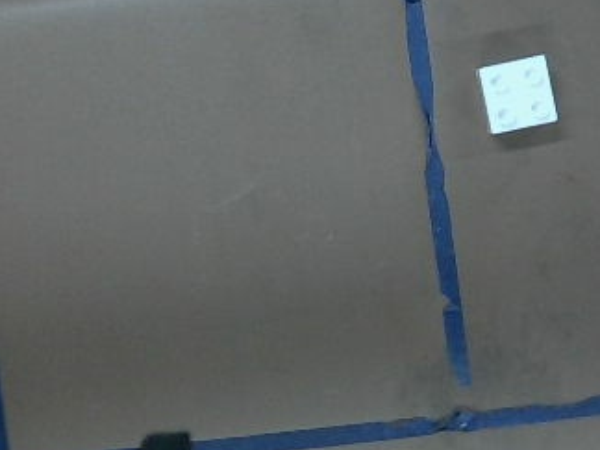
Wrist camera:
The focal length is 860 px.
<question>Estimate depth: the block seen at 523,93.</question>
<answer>394 mm</answer>
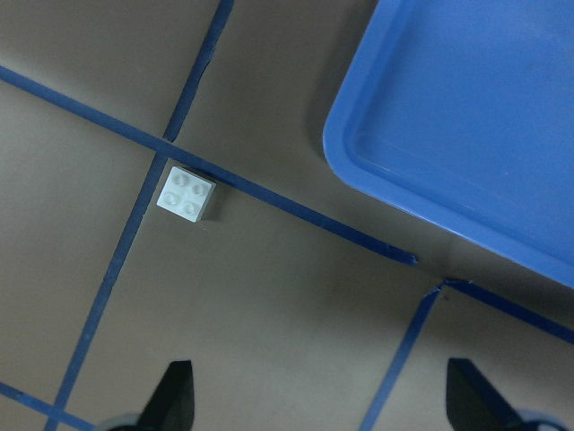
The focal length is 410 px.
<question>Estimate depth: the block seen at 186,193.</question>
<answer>306 mm</answer>
